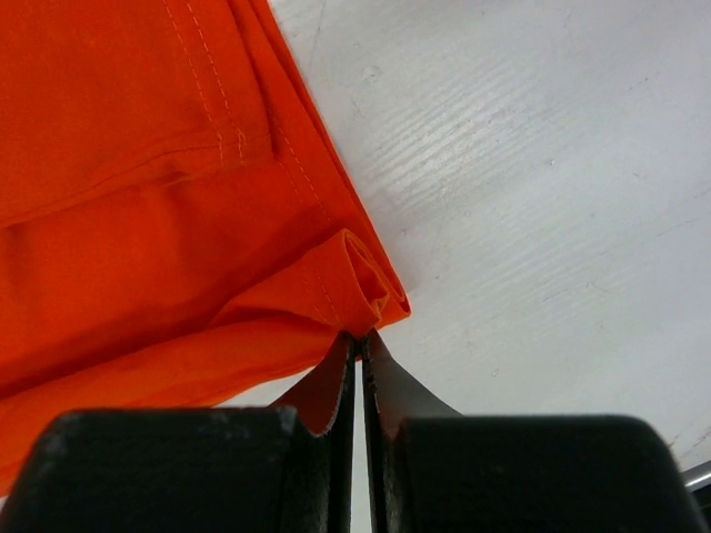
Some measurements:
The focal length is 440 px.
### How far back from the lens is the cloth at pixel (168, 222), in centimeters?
about 16.5 centimetres

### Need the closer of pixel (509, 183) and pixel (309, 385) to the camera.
pixel (309, 385)

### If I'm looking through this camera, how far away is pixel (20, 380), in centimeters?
about 18.6 centimetres

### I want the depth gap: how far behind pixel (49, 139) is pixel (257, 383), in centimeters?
about 5.1 centimetres

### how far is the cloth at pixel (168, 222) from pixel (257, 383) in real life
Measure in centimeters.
about 7.6 centimetres

